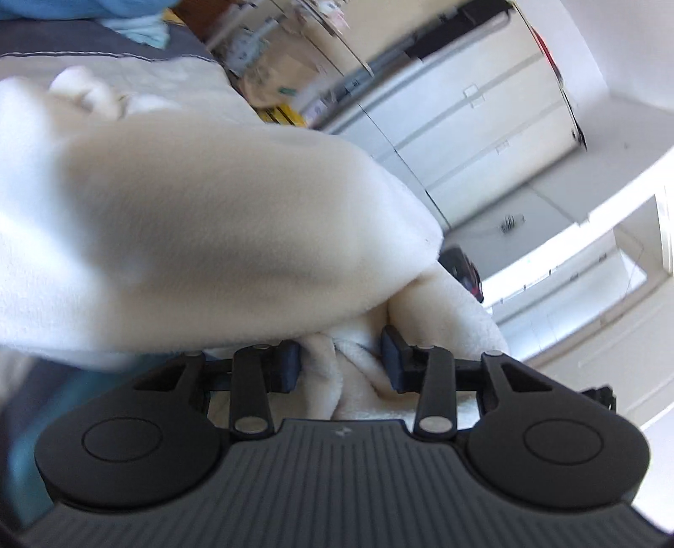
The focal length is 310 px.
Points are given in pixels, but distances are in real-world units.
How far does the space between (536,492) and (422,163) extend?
1.964 m

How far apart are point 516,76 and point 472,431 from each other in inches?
81.75

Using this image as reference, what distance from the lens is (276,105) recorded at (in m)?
1.464

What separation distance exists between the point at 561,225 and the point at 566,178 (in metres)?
0.471

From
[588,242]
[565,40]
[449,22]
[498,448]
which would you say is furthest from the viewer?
[565,40]

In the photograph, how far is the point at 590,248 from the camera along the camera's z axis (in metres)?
2.336

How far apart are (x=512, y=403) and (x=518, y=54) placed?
2081mm

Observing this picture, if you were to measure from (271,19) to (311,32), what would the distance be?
1.378ft

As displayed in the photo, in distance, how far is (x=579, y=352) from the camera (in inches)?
64.89

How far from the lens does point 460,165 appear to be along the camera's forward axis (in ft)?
5.985

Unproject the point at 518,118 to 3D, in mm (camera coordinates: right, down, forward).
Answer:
(1115, -895, 1602)

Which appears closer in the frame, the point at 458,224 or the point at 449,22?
the point at 449,22

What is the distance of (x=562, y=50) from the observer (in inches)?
63.91

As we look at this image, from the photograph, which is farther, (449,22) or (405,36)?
(405,36)

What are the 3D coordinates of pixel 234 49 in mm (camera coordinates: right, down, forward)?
(-530, -1051, 1236)

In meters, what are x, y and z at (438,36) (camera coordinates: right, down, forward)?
(0.466, -1.072, 1.171)

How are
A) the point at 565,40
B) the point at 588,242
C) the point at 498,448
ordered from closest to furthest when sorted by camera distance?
the point at 498,448 → the point at 588,242 → the point at 565,40

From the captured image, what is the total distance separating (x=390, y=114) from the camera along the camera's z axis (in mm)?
1662

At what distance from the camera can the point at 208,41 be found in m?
0.940

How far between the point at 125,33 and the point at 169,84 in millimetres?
144

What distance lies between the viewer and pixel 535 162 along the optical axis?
1769mm

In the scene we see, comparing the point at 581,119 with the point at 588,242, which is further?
the point at 581,119

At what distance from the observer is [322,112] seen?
1.706m
